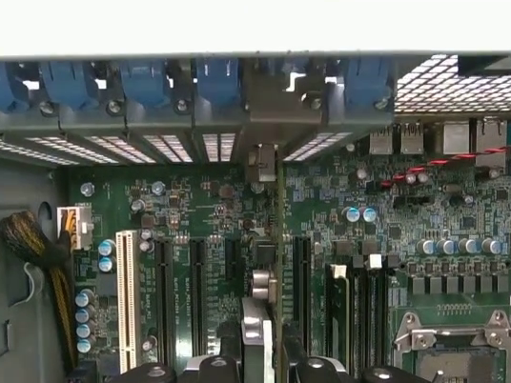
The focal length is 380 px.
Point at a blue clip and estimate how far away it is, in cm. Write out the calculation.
Position in the image: (213, 83)
Edge pixels: (196, 82), (239, 82)
Size in the image = 239 - 196 = 43 px
Actual size ~ 1.2 cm
Depth = focal length * actual size / size in the image = 380 * 1.2 / 43 = 10.6 cm
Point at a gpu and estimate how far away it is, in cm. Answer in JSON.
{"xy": [257, 349], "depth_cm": 13.8}
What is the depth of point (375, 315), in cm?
22.7
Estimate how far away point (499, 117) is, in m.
0.195
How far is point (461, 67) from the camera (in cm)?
9.7
